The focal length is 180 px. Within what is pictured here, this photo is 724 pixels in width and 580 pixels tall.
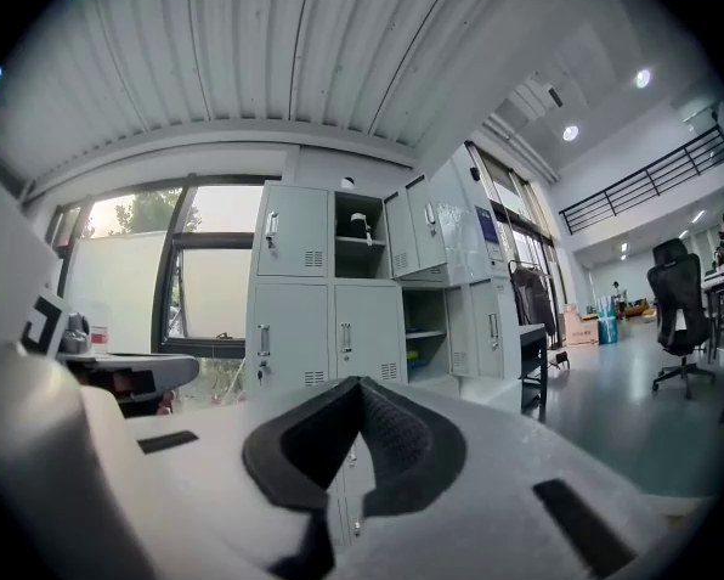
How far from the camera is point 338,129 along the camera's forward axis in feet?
4.313

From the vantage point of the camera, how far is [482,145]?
9.986 ft

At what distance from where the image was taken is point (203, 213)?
1.231 metres

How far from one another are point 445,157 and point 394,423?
1.983 metres

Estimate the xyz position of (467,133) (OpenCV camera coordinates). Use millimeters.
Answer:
(862, -1274, 1096)

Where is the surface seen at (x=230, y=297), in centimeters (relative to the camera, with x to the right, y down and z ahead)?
(-102.3, 5.9, 123.9)

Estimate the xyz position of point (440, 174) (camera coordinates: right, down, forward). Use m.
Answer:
(0.887, -1.298, 1.773)

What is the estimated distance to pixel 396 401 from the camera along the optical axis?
7.4cm

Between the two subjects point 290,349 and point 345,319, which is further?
point 345,319

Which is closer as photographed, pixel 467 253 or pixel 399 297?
pixel 399 297

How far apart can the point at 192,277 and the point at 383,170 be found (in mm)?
1893

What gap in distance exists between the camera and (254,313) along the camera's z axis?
579 mm

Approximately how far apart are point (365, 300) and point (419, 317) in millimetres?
557

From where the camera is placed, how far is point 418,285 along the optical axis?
81.6 cm

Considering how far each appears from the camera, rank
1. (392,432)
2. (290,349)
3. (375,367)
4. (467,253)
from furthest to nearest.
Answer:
1. (467,253)
2. (375,367)
3. (290,349)
4. (392,432)

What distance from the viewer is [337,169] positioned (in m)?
1.358

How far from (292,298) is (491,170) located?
4587 mm

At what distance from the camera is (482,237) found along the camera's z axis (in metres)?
1.759

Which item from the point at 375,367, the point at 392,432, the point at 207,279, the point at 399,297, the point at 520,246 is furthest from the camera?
the point at 520,246

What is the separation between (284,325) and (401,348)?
0.463 metres

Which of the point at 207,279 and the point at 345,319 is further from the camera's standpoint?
the point at 207,279

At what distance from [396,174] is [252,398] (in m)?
1.927

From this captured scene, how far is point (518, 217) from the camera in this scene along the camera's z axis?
2817 millimetres
